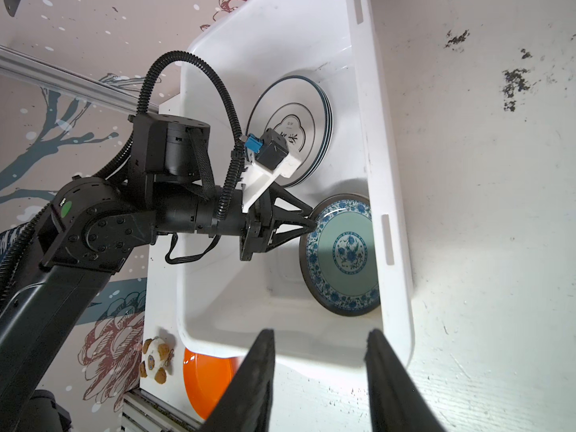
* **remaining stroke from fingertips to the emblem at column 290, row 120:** 40.0 cm.
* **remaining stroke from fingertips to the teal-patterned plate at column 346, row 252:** 23.6 cm.
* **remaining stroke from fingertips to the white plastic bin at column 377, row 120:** 17.1 cm.
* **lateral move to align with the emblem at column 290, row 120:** 4.5 cm left.
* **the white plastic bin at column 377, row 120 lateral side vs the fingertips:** Right.
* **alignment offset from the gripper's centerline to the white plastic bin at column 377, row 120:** 5.3 cm right; 3.3 cm up.
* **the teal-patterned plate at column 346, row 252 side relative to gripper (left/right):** Right.
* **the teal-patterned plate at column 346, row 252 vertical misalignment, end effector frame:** 15.5 cm down.
